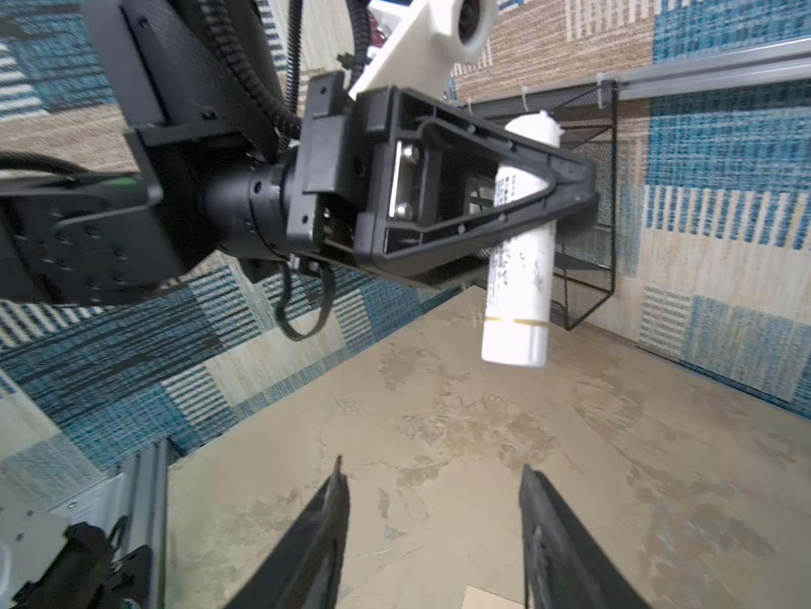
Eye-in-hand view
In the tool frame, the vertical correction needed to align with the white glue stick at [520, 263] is 4.2 cm up.
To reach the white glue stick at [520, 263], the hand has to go right.
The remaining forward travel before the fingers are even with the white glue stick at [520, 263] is 5.7 cm.
